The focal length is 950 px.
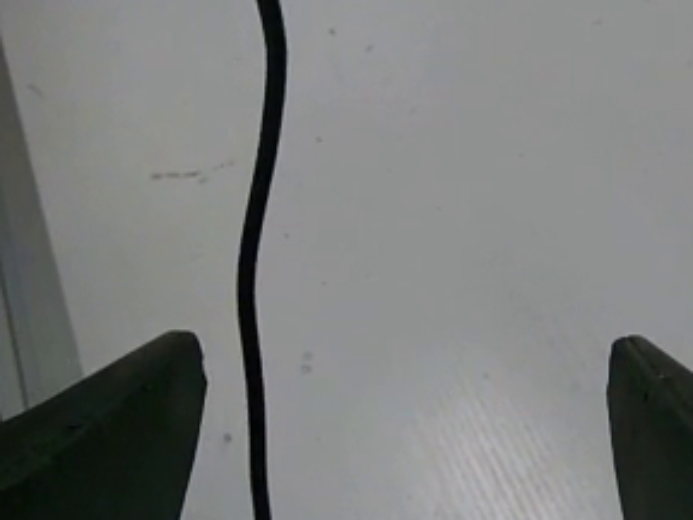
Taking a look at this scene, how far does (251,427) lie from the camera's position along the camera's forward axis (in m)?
0.35

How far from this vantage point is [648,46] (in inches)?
16.30

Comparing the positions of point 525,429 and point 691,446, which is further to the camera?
point 525,429

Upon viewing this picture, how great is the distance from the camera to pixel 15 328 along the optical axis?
0.42 m

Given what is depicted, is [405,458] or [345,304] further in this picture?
[345,304]

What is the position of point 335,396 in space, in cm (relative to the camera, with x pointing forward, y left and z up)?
(35.2, 0.3, -5.0)

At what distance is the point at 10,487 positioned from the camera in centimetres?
8.9

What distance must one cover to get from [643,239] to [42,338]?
0.25m

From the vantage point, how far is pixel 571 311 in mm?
346

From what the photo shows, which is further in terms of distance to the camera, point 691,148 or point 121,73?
point 121,73

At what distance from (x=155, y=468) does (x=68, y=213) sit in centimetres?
33.9

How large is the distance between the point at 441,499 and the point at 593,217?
5.02 inches

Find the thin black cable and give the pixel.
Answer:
(253, 220)

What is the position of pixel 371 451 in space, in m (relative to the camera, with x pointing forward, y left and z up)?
(0.335, -0.009, -0.067)

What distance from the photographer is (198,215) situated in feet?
1.39

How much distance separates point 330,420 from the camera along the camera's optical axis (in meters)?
0.35

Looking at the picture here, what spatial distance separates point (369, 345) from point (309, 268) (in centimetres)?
4.8

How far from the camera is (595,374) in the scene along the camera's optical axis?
32.8 cm
